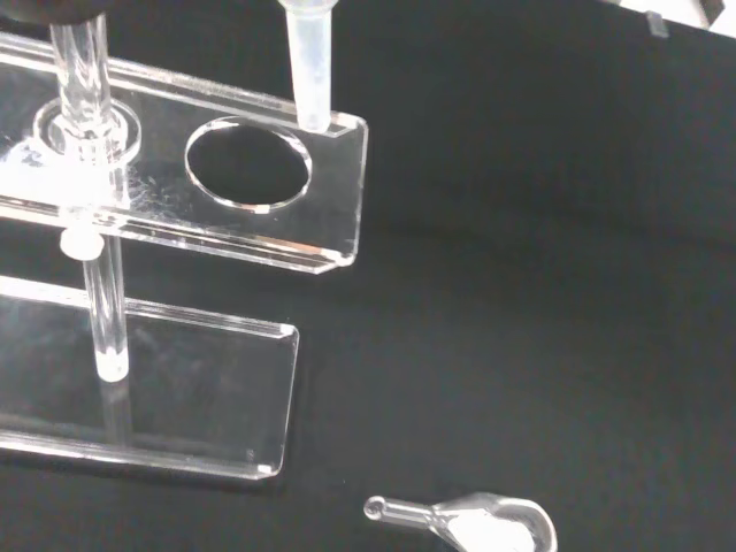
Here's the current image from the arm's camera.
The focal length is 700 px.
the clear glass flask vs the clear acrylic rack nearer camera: clear acrylic rack
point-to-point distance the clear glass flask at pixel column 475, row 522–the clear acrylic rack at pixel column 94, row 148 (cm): 28
